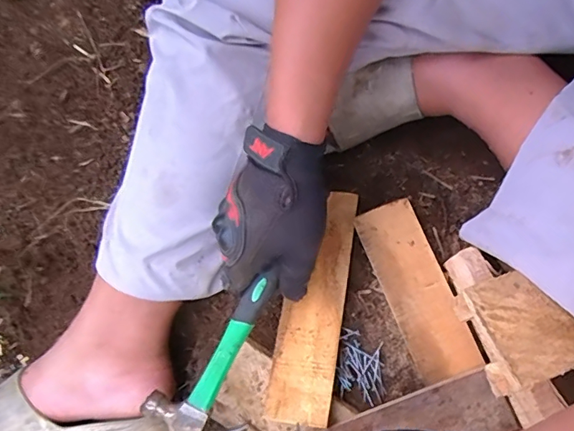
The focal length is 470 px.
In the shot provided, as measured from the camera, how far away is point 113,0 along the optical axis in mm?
632

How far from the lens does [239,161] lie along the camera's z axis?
42.4 centimetres

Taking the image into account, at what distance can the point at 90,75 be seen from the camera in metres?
0.607

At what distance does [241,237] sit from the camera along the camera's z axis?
1.247ft

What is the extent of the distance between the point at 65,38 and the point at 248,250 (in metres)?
0.425

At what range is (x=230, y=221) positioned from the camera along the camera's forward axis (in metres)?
0.390

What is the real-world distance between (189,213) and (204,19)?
0.166 m

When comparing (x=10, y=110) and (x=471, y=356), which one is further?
(x=10, y=110)

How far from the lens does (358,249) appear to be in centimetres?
50.9

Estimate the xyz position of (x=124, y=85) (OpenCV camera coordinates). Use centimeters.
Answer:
(-19.5, -15.8, 59.6)

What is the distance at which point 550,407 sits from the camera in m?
0.378

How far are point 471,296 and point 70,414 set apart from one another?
1.347ft

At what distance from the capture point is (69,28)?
629 millimetres

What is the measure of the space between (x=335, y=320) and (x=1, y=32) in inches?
22.49

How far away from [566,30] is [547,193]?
155 mm

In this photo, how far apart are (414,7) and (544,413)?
1.189 ft

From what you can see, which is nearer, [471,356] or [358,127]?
[471,356]

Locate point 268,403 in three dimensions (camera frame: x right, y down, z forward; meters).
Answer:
(-0.016, 0.179, 0.442)

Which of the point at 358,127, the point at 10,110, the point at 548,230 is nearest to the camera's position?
the point at 548,230

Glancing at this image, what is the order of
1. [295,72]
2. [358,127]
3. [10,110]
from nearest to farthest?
[295,72] < [358,127] < [10,110]

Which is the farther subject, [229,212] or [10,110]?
[10,110]

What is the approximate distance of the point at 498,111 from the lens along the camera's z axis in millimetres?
421

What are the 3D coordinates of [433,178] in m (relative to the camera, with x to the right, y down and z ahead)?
(0.168, -0.043, 0.518)
